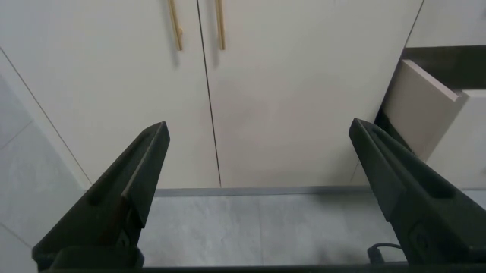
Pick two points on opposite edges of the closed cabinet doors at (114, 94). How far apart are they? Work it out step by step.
True size: about 39.0 cm
Opposite edges: (31, 94), (208, 94)
Apparent size = 208 - 31 = 177 px
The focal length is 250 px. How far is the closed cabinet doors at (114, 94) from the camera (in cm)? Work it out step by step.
Distance = focal length * true size / apparent size = 250 * 39.0 / 177 = 55.1 cm
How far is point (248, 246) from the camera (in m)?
0.734
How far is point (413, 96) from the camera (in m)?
0.493
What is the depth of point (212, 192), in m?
0.843
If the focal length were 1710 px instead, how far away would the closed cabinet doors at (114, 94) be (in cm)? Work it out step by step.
Distance = focal length * true size / apparent size = 1710 * 39.0 / 177 = 376.8 cm
